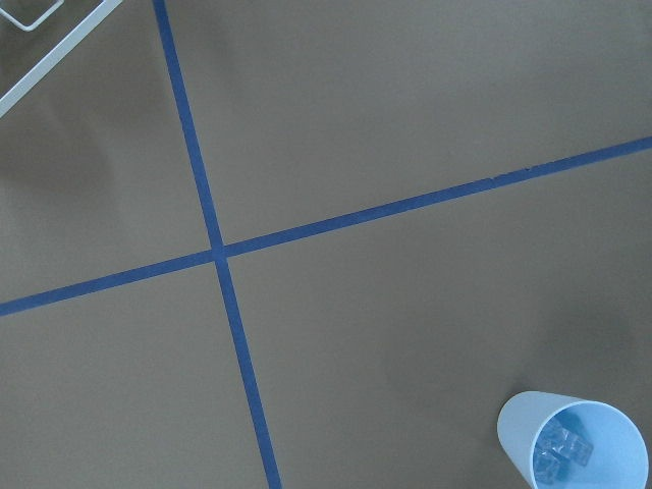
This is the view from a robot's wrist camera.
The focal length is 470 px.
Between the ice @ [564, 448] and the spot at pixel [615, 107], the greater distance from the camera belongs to the spot at pixel [615, 107].
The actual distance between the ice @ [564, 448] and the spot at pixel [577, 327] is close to ten centimetres.
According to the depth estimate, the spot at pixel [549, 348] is thirty-eight centimetres from the camera.
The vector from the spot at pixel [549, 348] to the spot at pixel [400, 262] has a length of fourteen centimetres.
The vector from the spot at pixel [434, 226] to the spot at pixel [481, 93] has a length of twelve centimetres.
